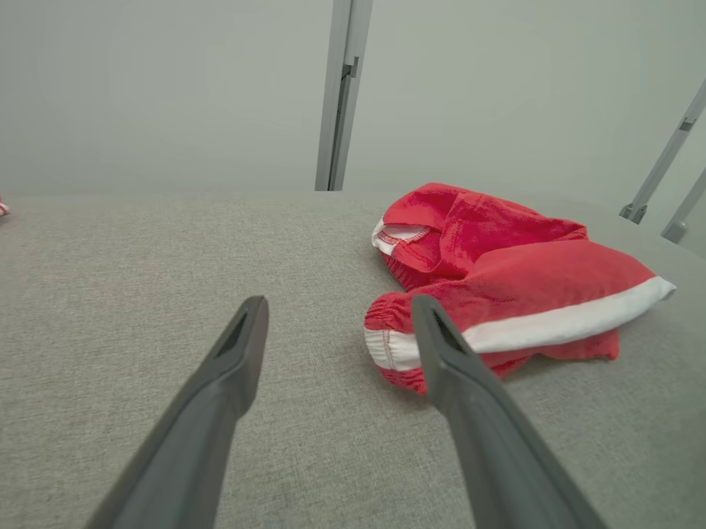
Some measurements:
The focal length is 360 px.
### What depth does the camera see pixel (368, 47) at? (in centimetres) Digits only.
67.5

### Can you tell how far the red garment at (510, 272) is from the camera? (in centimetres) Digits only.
20.0

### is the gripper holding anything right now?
no, its fingers are open with nothing between them.

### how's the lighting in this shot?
soft and even

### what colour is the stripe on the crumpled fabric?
the stripe is white.

